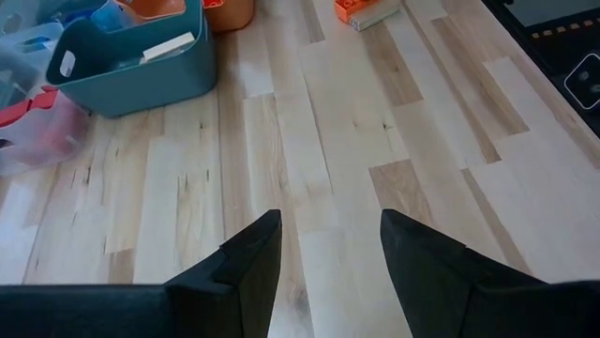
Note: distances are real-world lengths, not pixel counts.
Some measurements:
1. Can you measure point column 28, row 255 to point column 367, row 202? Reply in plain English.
The segment joining point column 28, row 255 and point column 367, row 202 has a length of 38.7cm.
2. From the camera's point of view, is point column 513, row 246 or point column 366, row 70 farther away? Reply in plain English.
Comparing point column 366, row 70 with point column 513, row 246, the object at greater depth is point column 366, row 70.
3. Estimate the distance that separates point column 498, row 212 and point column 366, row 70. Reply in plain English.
The vector from point column 498, row 212 to point column 366, row 70 has a length of 23.4cm.
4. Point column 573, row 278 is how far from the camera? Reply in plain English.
The distance from the camera to point column 573, row 278 is 25.1cm.
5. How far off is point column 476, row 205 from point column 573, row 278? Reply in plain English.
Point column 573, row 278 and point column 476, row 205 are 9.1cm apart.
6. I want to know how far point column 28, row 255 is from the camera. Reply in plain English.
Point column 28, row 255 appears at a camera distance of 34.5cm.
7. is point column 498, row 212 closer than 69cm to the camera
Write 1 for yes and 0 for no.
1
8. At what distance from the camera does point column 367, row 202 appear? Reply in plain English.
From where the picture was taken, point column 367, row 202 is about 31.4cm away.
